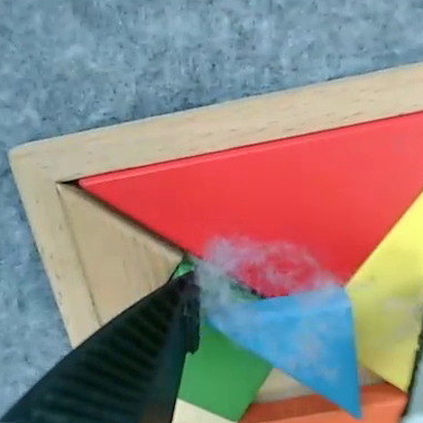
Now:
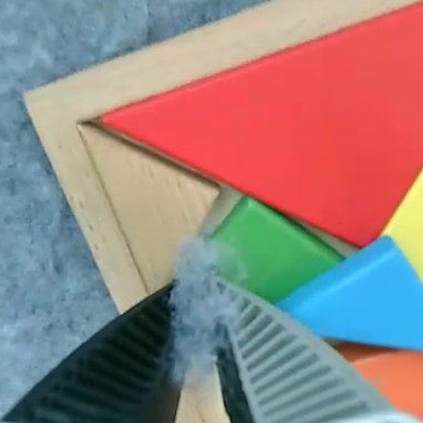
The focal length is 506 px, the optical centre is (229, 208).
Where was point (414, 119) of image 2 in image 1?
[362, 217]
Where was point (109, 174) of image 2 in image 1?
[81, 231]
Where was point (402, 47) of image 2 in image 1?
[357, 156]
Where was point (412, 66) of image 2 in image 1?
[364, 173]
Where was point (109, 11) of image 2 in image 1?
[99, 84]
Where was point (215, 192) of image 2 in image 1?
[178, 259]
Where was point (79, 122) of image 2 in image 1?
[58, 182]
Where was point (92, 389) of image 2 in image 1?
on the gripper
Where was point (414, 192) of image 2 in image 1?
[355, 279]
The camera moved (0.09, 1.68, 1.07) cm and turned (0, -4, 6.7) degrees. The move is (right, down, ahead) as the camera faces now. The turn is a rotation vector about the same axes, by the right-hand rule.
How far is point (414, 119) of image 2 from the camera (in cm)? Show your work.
Same point in image 1: (362, 217)
Lens distortion: small
Without the rotation = (362, 217) rotated by (0, 4, -6.7) degrees = (401, 199)
Parallax in y = 199 - 119 = 80 px
Pixels from centre = 199 - 208 = -9 px
Depth = (focal length * move down - pixels from centre * move ahead) / parallax = (506 * 1.68 - (-9) * 1.07) / 80 = (850.08 - (-9.63)) / 80 = 859.71 / 80 = 10.7 cm
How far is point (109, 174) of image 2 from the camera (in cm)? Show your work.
Same point in image 1: (81, 231)
Lens distortion: small
Without the rotation = (81, 231) rotated by (0, 4, -6.7) degrees = (122, 245)
Parallax in y = 245 - 174 = 71 px
Pixels from centre = 245 - 208 = 37 px
Depth = (focal length * move down - pixels from centre * move ahead) / parallax = (506 * 1.68 - 37 * 1.07) / 71 = (850.08 - 39.59) / 71 = 810.49 / 71 = 11.4 cm
